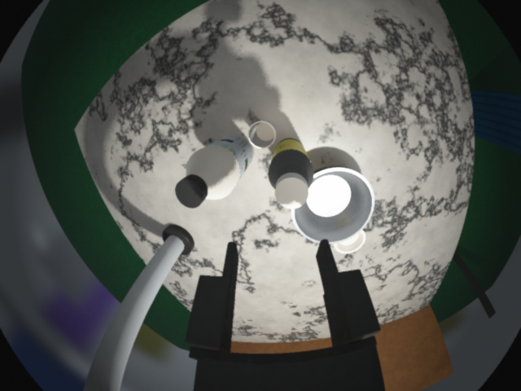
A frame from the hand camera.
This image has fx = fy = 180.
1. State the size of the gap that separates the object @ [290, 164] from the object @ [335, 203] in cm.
Roughly 1.1 centimeters.
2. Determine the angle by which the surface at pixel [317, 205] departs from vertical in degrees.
Roughly 90 deg.
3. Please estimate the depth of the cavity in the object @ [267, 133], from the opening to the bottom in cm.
Roughly 5.4 centimeters.
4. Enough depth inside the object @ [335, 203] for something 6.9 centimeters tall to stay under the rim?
No.
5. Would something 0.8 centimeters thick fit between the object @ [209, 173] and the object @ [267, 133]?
Yes.
